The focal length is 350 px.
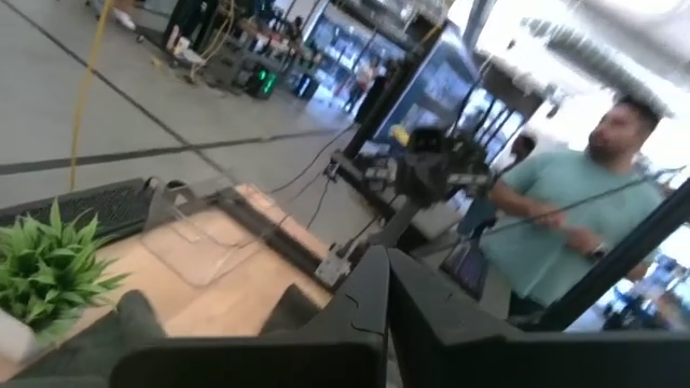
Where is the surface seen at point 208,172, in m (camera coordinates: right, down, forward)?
(-1.035, -0.184, 2.594)

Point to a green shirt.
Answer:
(559,236)

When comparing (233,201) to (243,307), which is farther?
(233,201)

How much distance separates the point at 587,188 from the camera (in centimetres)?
113.0

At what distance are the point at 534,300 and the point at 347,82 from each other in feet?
12.776

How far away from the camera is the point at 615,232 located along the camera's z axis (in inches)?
42.95

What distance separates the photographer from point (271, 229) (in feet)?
2.740

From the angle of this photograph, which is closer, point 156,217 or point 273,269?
point 156,217

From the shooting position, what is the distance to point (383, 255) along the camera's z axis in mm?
99

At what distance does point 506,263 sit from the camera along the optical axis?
1.337m

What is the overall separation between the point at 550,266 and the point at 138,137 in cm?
258.6

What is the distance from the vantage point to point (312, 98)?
4.791 metres

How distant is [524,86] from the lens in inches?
142.74

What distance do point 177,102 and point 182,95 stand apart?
0.865 ft

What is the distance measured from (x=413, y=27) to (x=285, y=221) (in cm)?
409.5

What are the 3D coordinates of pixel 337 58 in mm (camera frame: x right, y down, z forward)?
(-127, -1818, 4556)

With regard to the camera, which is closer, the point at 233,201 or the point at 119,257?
the point at 119,257

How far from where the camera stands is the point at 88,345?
39.8 cm
